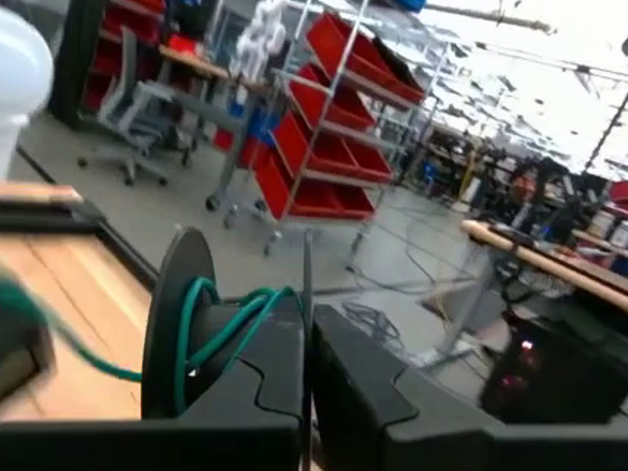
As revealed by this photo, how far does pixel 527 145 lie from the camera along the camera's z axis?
5.31 meters

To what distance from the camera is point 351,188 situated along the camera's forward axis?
3722mm

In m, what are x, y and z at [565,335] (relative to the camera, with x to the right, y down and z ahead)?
(1.083, 0.436, 2.177)

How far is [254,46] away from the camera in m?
3.29

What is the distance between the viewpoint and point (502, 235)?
2215 mm

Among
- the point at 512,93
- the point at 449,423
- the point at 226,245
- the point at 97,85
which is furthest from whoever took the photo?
the point at 512,93

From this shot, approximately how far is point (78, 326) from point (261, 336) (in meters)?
0.42

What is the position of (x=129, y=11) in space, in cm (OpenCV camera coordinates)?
(-163.1, -198.4, 403.5)

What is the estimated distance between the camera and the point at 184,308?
0.12 meters

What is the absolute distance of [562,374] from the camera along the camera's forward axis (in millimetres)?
2148

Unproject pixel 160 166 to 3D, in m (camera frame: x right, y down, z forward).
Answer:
(-1.274, -0.569, 3.812)

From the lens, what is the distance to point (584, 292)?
88.83 inches

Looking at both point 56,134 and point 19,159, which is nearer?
point 19,159

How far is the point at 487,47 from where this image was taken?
17.350ft

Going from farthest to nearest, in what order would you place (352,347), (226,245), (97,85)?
1. (97,85)
2. (226,245)
3. (352,347)

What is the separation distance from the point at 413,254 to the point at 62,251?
406.0 cm

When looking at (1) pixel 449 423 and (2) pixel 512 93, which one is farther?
(2) pixel 512 93

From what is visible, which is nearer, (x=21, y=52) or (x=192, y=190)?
(x=21, y=52)

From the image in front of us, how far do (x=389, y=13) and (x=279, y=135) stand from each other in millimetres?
1071

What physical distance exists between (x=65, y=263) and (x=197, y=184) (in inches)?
141.59

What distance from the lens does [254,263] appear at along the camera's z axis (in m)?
2.89

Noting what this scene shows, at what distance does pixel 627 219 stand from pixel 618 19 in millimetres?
3368

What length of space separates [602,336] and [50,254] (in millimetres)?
2259
